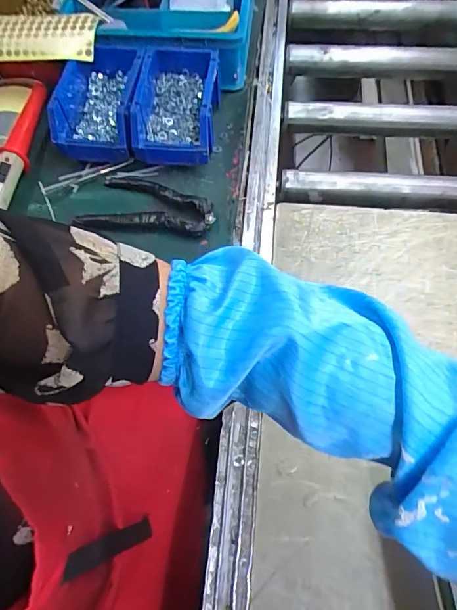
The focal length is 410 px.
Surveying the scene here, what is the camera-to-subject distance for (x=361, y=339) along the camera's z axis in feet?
0.693

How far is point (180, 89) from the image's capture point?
0.601 metres

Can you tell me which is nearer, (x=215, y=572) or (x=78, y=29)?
(x=215, y=572)

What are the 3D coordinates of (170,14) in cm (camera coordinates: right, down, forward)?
(-9.0, -44.7, 63.6)

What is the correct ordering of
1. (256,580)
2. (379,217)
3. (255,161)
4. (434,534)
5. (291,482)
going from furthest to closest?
(255,161), (379,217), (291,482), (256,580), (434,534)

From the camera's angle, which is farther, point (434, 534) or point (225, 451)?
point (225, 451)

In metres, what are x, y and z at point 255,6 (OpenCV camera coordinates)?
(0.050, -0.549, 0.760)

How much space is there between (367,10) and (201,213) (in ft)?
2.025

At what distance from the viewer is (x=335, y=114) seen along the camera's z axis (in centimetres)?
67.6

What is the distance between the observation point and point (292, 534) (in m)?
0.387

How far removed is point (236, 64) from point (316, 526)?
1.975ft

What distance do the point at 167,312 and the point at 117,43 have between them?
532 millimetres

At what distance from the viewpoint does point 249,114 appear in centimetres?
63.0

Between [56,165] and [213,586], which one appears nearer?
[213,586]

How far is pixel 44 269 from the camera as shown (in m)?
0.210

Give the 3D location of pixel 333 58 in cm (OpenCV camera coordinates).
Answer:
(18.9, -44.2, 73.9)

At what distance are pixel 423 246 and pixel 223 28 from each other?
1.320 ft

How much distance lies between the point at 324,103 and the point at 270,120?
10.2 centimetres

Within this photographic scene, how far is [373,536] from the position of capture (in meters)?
0.387

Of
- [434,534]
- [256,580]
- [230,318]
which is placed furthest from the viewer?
[256,580]

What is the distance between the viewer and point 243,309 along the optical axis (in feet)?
0.729

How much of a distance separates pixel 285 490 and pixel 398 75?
729mm

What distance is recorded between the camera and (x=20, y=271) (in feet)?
0.679
